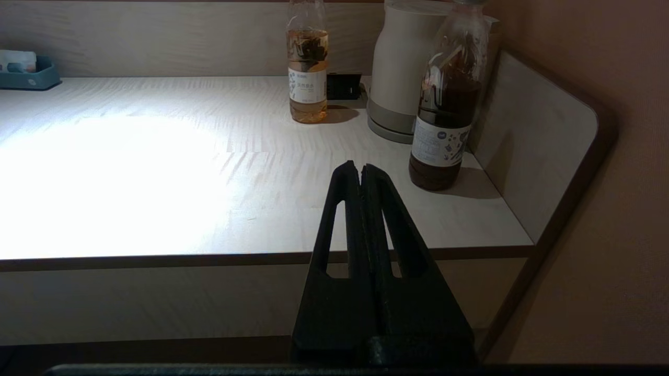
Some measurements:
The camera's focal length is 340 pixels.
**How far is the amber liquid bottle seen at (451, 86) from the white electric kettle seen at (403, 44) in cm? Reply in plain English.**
Roughly 14.3 cm.

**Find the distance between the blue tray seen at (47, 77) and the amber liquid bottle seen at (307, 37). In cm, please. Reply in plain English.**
It's about 57.5 cm.

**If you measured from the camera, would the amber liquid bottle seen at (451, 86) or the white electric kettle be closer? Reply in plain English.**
Should be the amber liquid bottle.

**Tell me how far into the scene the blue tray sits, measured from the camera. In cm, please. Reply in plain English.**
It's about 68.1 cm away.

